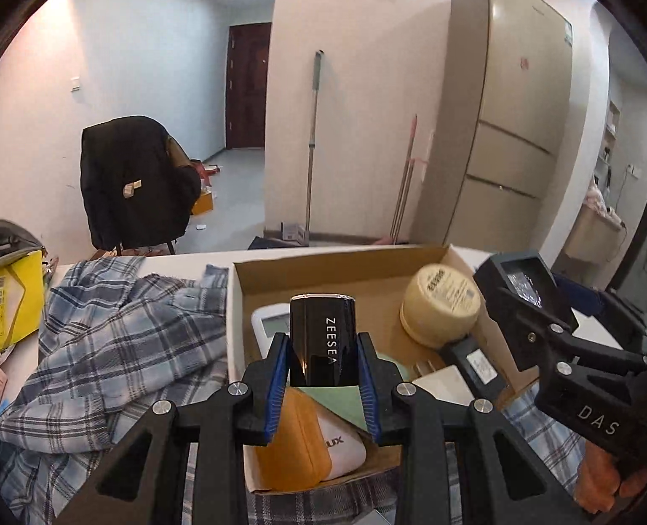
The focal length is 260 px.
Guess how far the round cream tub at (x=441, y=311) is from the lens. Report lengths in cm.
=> Roughly 19.0 centimeters from the viewpoint.
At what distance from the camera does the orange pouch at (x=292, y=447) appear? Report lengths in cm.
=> Roughly 11.2 centimeters.
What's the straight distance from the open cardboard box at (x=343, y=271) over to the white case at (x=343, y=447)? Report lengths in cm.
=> 16.6 centimeters
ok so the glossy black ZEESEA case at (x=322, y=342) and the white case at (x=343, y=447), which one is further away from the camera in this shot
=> My answer is the white case.
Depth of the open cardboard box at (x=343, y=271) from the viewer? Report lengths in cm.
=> Roughly 25.8 centimeters from the viewpoint.
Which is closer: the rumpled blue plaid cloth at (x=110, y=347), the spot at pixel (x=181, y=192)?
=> The rumpled blue plaid cloth at (x=110, y=347) is closer.
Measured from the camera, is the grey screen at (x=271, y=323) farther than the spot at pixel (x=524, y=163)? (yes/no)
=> no
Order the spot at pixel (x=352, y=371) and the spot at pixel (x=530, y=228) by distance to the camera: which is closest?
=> The closer one is the spot at pixel (x=352, y=371).
